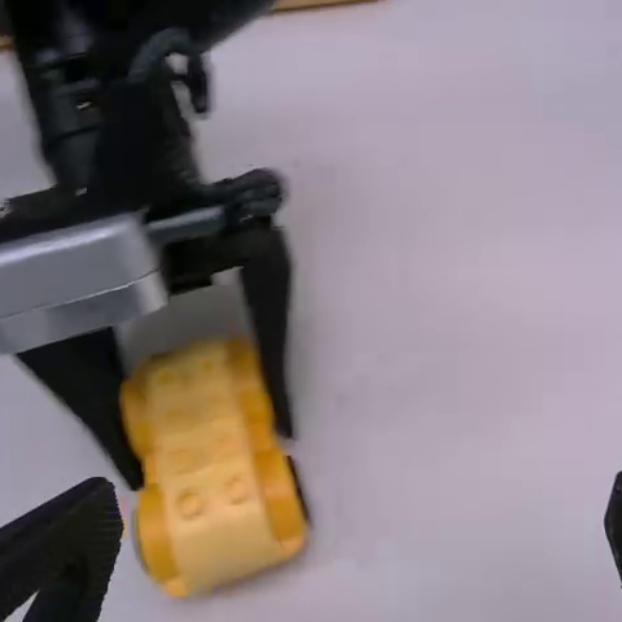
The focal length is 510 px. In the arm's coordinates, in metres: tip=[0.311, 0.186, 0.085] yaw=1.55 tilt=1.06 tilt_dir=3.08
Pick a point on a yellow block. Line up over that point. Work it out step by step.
Yellow block: at (219, 515)
Spot straight below the gripper: (344, 587)
Offset right in the image: about -0.044 m
Offset up in the image: about 0.018 m
Image right, in the arm's axes = (cos(yaw), sin(yaw)) = (cos(1.55), sin(1.55)) = (0.021, 1.000)
Image up, in the arm's axes = (-sin(yaw), cos(yaw)) = (-1.000, 0.021)
Move = offset right * image right + offset up * image up = -0.044 * (0.021, 1.000) + 0.018 * (-1.000, 0.021) = (-0.019, -0.044) m
Goal = tip + move = (0.311, 0.186) + (-0.019, -0.044) = (0.292, 0.142) m
Length of the move = sqrt((-0.019)^2 + (-0.044)^2) = 0.048 m
Lined up already (within 0.02 m)? 0.048 >= 0.02, so no
